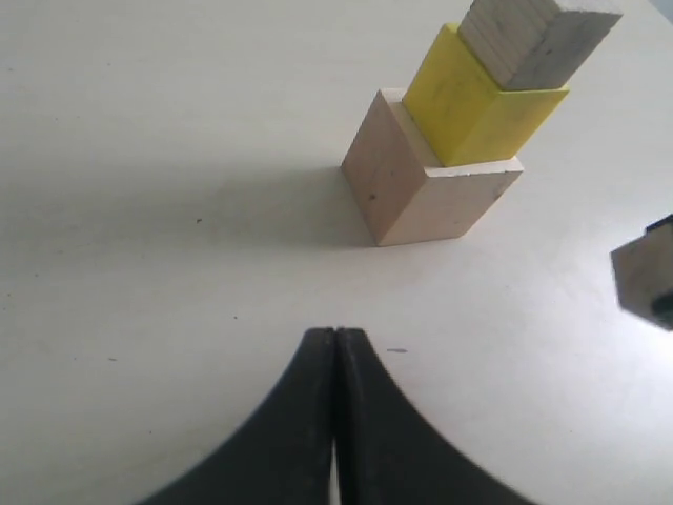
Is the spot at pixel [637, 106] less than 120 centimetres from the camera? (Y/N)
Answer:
Y
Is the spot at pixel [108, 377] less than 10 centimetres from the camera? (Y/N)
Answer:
N
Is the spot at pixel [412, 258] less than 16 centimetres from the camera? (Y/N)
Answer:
N
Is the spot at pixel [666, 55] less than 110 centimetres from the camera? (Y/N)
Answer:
Y
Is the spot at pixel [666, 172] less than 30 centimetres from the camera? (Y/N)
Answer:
N
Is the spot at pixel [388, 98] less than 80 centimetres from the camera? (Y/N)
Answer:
Y
